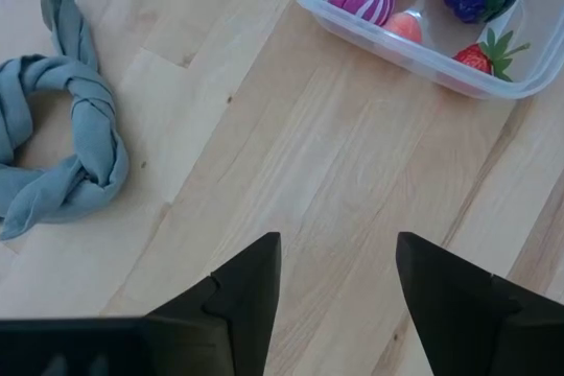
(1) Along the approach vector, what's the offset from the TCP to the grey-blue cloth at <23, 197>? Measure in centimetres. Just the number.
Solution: 10.5
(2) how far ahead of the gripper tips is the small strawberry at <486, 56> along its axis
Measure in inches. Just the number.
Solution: 5.3
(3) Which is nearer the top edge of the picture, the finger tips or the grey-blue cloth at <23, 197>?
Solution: the grey-blue cloth at <23, 197>
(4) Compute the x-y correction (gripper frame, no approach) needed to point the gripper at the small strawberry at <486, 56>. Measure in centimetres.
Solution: right 10.1, up 6.3
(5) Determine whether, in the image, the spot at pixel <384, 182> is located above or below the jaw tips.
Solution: above
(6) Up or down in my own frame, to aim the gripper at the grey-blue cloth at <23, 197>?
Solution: down
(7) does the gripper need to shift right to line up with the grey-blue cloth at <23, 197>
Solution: no
